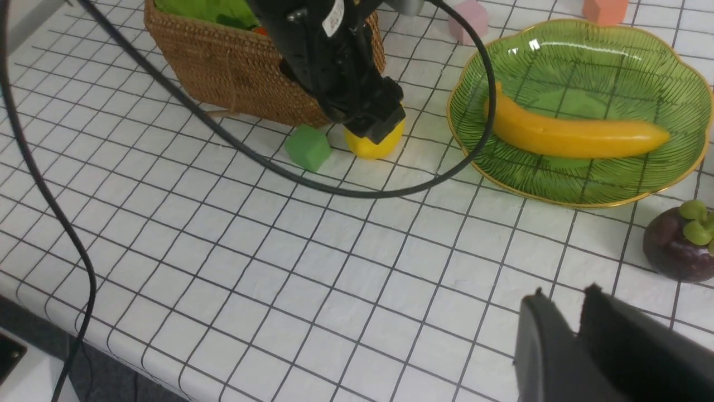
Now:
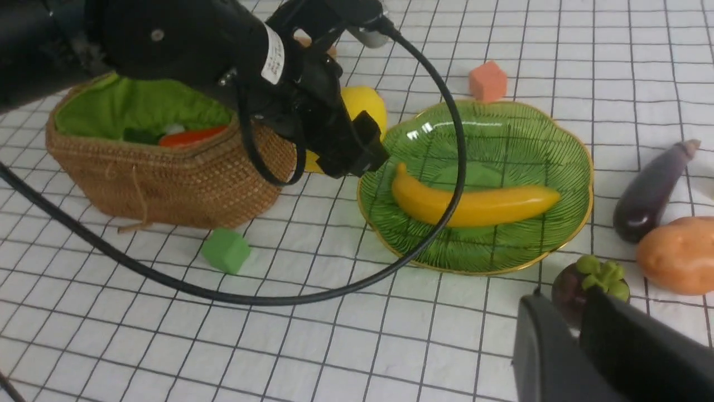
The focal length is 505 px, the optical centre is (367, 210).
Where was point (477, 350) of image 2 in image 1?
[552, 280]
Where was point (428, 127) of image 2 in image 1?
[535, 44]
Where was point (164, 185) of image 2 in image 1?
[256, 73]
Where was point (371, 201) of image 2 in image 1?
[459, 118]
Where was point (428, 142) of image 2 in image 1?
[529, 62]
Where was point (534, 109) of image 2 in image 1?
[655, 40]
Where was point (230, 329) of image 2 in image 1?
[306, 223]
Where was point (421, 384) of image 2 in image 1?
[489, 302]
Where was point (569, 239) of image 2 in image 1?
[671, 183]
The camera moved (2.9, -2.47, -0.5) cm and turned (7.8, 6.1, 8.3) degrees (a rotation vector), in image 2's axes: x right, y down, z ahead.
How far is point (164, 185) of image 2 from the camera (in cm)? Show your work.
Match in image 1: (256, 73)
Lens distortion: small
Without the rotation = (256, 73) rotated by (-7.8, -6.1, -8.3) degrees = (188, 163)
Disparity in x = 188 - 164 = 24 px
Pixels from centre = 188 - 367 = -179 px
Depth = (focal length × move right - pixels from centre × move ahead) / disparity = (505 × 2.9 - (-179) × (-0.5)) / 24 = (1464.5 - 89.5) / 24 = 1375 / 24 = 57.3 cm
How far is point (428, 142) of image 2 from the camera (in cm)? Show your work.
Match in image 1: (529, 62)
Lens distortion: small
Without the rotation = (529, 62) rotated by (-7.8, -6.1, -8.3) degrees = (451, 120)
Disparity in x = 451 - 428 = 23 px
Pixels from centre = 451 - 367 = 84 px
Depth = (focal length × move right - pixels from centre × move ahead) / disparity = (505 × 2.9 - 84 × (-0.5)) / 23 = (1464.5 - (-42)) / 23 = 1506.5 / 23 = 65.5 cm
